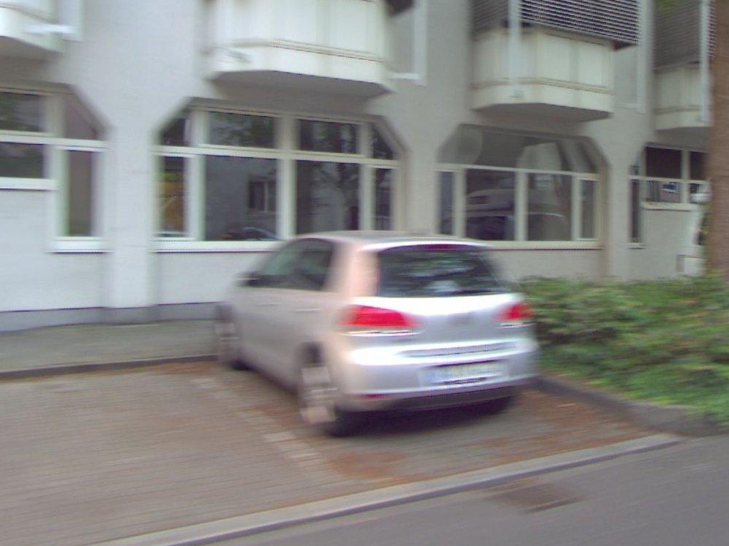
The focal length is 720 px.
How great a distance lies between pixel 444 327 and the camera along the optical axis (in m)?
5.21

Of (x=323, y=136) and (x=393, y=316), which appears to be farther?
(x=323, y=136)

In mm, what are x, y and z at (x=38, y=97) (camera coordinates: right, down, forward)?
(-4286, -2232, 9618)

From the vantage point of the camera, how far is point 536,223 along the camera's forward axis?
51.2 ft

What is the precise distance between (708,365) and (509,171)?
10809 millimetres

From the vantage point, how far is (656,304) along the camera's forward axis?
7968mm

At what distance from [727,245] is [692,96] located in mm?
7984

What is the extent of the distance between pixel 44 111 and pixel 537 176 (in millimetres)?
9958

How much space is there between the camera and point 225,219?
20.3m

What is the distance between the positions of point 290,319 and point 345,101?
6.24 metres

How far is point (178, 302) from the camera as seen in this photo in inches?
418

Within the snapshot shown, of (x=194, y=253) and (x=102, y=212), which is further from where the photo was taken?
(x=194, y=253)

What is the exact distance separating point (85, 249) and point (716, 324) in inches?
309

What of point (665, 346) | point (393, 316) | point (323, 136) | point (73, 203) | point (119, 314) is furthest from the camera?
point (323, 136)

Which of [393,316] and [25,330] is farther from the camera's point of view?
[25,330]

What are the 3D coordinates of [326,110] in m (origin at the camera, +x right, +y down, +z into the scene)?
(-0.60, -2.51, 11.52)

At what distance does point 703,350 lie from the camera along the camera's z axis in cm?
618

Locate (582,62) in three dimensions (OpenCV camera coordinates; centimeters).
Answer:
(380, -352, 1214)

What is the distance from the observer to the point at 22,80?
946cm

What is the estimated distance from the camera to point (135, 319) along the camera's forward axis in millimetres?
10004

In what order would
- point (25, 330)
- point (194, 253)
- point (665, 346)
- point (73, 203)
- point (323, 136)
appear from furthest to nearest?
1. point (323, 136)
2. point (73, 203)
3. point (194, 253)
4. point (25, 330)
5. point (665, 346)

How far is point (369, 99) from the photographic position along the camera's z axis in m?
11.5

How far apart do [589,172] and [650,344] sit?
8.79m
